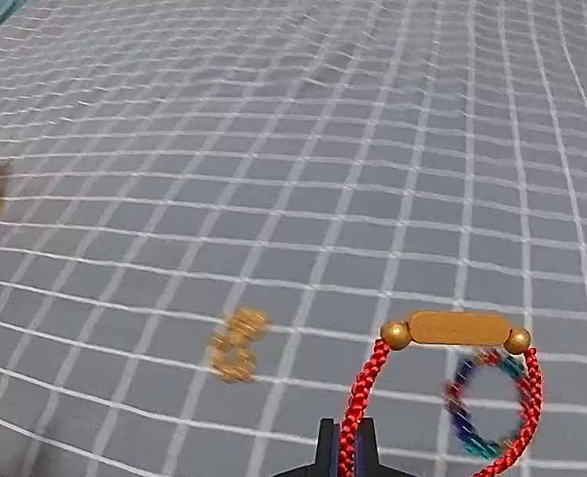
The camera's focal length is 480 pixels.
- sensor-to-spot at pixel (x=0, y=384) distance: 29 centimetres
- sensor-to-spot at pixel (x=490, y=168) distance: 42 centimetres
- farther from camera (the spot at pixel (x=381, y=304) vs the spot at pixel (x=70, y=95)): the spot at pixel (x=70, y=95)
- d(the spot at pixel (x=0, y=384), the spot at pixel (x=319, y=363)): 23 centimetres
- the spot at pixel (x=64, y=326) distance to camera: 32 centimetres
